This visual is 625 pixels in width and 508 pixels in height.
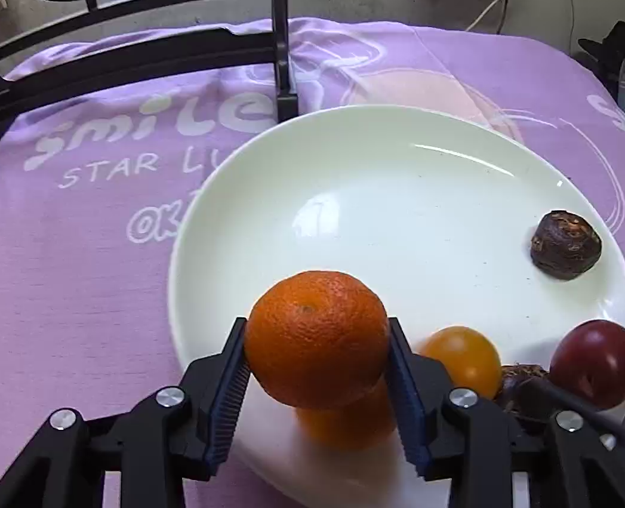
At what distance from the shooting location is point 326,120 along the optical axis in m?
0.23

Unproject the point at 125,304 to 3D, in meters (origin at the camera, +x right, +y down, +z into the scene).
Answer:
(-0.102, 0.029, 0.182)

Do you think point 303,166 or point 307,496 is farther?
point 303,166

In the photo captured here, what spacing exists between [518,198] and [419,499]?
198 millimetres

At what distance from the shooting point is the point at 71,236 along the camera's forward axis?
0.21 metres

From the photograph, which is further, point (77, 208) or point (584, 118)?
point (584, 118)

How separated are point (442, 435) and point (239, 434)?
78 millimetres

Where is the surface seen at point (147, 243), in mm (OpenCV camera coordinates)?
(-100, -6, 206)

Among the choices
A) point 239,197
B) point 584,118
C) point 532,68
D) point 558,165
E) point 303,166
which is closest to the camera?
point 239,197

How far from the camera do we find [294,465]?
0.385ft

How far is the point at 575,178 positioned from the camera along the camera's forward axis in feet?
0.79

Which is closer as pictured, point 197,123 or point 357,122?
point 357,122

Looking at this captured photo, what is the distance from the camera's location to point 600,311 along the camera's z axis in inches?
6.51

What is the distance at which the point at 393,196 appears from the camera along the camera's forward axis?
226 millimetres

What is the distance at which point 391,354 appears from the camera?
4.06 inches

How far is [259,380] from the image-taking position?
102mm

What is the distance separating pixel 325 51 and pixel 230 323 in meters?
0.32

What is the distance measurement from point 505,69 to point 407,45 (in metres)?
0.12

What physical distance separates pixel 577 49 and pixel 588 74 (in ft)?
2.66

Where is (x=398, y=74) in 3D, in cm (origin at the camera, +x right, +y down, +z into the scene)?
(8.3, -17.1, 31.6)

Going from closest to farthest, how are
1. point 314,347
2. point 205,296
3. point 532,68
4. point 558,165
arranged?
point 314,347
point 205,296
point 558,165
point 532,68

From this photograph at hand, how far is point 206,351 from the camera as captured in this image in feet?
0.48

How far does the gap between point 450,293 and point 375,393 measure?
0.294 ft
